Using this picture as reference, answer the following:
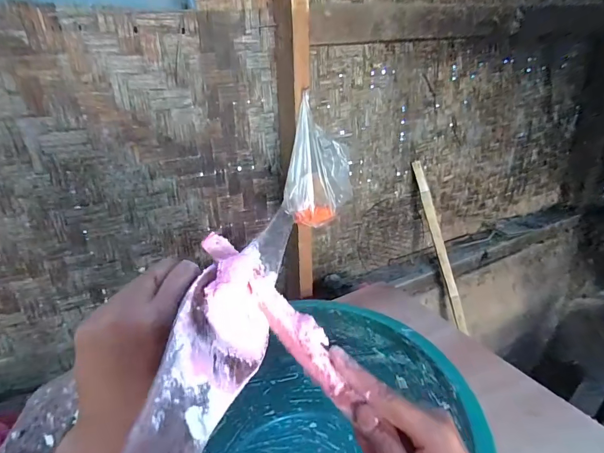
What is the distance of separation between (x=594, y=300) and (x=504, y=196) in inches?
26.66

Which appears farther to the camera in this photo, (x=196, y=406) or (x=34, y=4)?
(x=34, y=4)

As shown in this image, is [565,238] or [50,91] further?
[565,238]

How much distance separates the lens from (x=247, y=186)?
961 millimetres

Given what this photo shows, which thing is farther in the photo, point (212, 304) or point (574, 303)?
point (574, 303)

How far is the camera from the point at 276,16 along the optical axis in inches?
32.55

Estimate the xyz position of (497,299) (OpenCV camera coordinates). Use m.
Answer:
(0.789, 0.296, 1.496)

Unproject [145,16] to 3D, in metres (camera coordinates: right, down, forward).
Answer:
(-0.310, -0.415, 0.714)

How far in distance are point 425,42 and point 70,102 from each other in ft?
3.021

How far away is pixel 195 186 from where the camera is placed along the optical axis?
903 mm

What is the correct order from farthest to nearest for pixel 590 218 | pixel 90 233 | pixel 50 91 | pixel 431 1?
pixel 590 218 → pixel 431 1 → pixel 90 233 → pixel 50 91

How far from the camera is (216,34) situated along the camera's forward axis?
0.783m

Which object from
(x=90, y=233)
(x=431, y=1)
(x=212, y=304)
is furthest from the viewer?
(x=431, y=1)

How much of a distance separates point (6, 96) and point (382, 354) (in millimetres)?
822

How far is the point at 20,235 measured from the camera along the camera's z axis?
30.19 inches

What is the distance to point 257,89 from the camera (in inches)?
34.64

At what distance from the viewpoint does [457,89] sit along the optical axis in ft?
3.883

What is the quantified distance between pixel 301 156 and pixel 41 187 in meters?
0.556

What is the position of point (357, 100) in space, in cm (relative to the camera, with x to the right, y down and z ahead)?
(15.1, -34.8, 101.0)

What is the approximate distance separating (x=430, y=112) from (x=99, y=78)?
35.74 inches

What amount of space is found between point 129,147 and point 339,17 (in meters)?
0.566

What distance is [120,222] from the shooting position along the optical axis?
0.855 m

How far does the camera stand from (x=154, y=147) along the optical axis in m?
0.816
